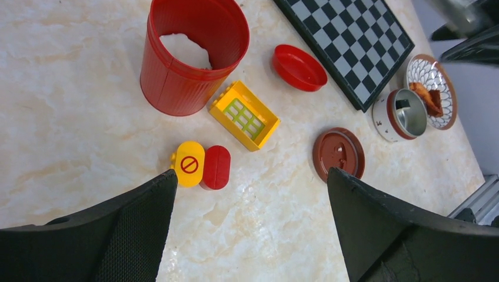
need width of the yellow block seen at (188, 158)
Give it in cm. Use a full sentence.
The true width of the yellow block seen at (188, 158) is 4.1 centimetres.
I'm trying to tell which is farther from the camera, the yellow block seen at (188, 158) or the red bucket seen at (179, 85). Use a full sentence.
Of the yellow block seen at (188, 158) and the red bucket seen at (179, 85), the one with the larger depth is the yellow block.
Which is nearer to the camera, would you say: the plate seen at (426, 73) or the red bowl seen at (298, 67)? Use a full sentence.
Between the plate seen at (426, 73) and the red bowl seen at (298, 67), the one closer to the camera is the red bowl.
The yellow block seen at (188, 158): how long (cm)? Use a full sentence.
The object referred to as the yellow block seen at (188, 158) is roughly 6.3 centimetres long.
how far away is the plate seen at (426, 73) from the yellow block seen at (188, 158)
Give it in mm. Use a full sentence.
Measured point to point, the yellow block seen at (188, 158) and the plate seen at (426, 73) are 683 millimetres apart.
